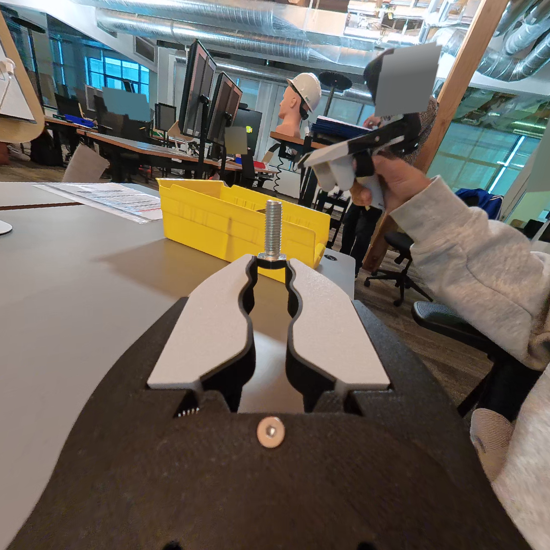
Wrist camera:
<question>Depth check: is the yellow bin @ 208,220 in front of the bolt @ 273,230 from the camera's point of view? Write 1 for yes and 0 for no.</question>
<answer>0</answer>
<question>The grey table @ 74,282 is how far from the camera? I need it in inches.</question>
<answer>10.3 inches.</answer>
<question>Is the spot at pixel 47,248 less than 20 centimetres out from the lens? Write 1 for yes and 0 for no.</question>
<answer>0</answer>
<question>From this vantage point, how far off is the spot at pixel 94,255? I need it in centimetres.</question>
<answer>32.5 centimetres.</answer>
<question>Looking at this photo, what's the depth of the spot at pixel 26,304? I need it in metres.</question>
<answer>0.219 metres.</answer>
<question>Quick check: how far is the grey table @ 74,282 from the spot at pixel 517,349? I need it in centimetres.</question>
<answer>56.4 centimetres.</answer>
